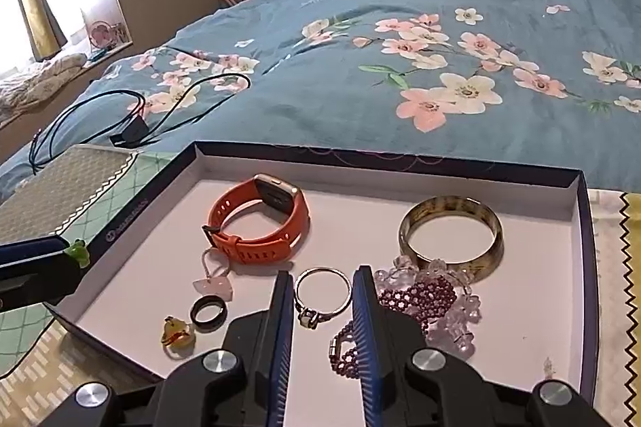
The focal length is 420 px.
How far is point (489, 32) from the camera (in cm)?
71.9
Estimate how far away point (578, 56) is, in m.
0.639
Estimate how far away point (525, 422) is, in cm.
6.4
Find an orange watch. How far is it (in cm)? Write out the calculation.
Position in the image: (282, 196)
Opposite edges: (234, 261), (281, 180)
Span in pixels = √((281 − 234)² + (261 − 180)²) = 94 px
Actual span ≈ 6.2 cm
Depth = focal length × actual span ÷ span in pixels = 420 × 6.2 ÷ 94 = 27.7 cm
